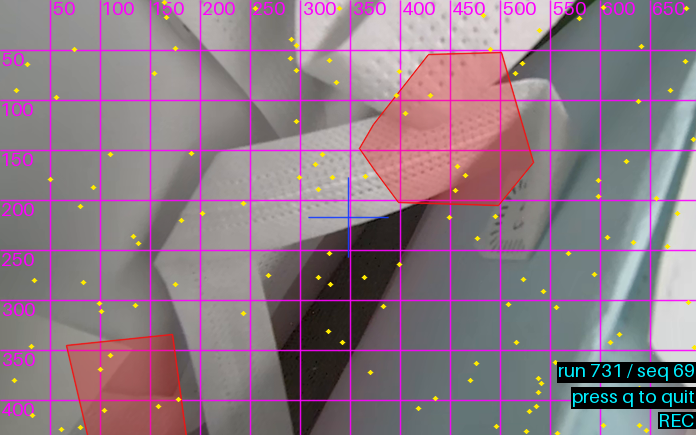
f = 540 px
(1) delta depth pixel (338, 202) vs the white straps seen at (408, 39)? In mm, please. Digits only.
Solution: 22
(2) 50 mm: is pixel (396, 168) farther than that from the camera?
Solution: Yes.
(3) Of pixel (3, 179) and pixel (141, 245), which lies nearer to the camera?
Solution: pixel (3, 179)
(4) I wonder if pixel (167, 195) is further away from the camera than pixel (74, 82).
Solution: Yes.
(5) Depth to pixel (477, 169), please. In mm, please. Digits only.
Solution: 109
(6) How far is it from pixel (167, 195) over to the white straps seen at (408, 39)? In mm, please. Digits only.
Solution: 80
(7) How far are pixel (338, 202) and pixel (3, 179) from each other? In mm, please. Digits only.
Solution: 65
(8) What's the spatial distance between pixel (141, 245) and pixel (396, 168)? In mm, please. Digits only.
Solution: 73
